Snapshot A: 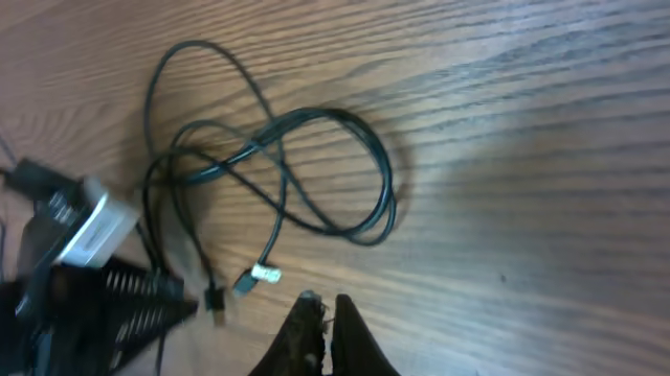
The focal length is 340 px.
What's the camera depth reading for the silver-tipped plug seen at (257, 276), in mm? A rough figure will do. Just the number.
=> 257
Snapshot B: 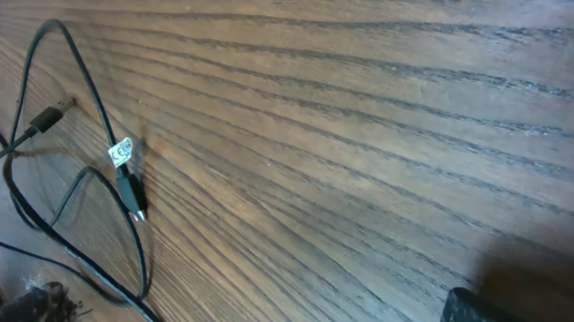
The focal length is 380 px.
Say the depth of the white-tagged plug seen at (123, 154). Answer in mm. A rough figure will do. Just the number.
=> 201
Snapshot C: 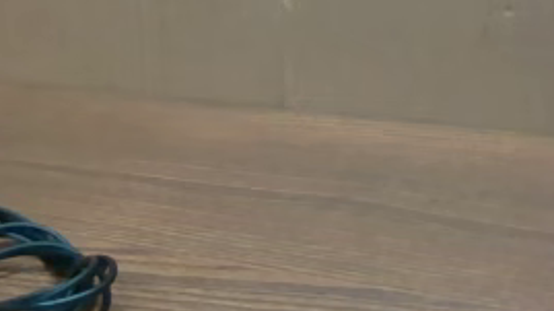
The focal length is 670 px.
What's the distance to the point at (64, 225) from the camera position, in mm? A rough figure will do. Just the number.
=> 470
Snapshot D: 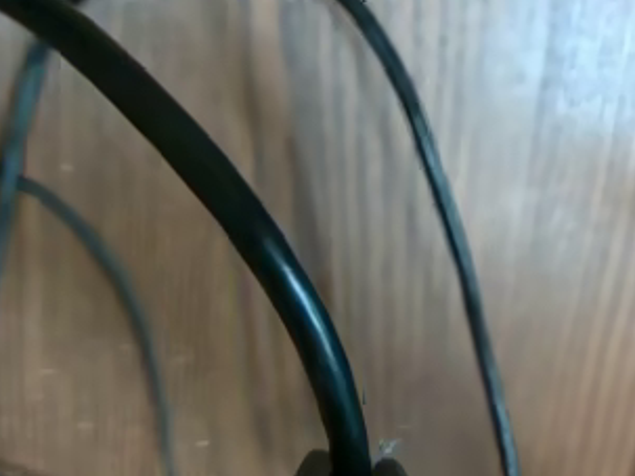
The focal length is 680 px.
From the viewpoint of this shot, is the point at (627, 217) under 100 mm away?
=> No.
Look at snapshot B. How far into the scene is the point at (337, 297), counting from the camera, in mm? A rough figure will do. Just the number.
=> 133
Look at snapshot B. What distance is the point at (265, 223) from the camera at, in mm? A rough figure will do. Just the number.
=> 150
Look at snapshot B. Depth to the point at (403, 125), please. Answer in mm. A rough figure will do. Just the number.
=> 111
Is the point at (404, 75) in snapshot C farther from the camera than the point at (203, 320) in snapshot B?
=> Yes.
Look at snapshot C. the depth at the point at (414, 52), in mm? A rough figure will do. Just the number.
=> 600
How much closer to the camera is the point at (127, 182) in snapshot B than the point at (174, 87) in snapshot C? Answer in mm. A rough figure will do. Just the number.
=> 477
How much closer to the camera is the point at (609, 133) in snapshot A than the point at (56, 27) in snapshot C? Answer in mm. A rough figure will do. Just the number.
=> 543
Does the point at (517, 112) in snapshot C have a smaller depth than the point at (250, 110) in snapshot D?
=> No.
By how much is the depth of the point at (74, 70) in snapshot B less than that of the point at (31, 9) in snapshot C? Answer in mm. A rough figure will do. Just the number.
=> 438
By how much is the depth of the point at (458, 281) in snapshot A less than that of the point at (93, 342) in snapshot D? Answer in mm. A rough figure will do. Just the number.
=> 50
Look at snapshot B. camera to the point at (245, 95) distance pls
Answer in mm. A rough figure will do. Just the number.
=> 148
